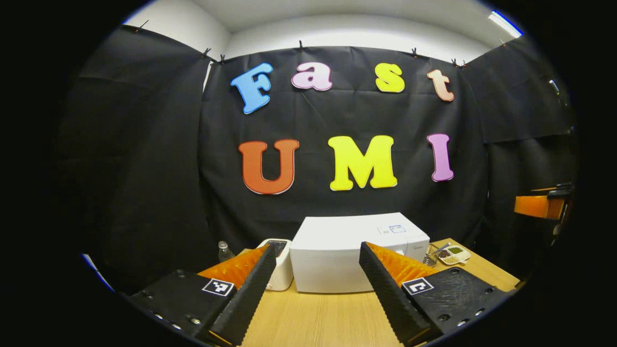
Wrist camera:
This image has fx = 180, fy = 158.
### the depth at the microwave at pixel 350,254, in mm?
404mm

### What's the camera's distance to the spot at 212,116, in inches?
32.0in

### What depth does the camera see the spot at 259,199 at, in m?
0.835m

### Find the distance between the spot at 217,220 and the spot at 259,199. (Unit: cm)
30.9cm

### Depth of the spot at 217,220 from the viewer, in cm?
85.4cm

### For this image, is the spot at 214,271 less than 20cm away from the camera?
Yes

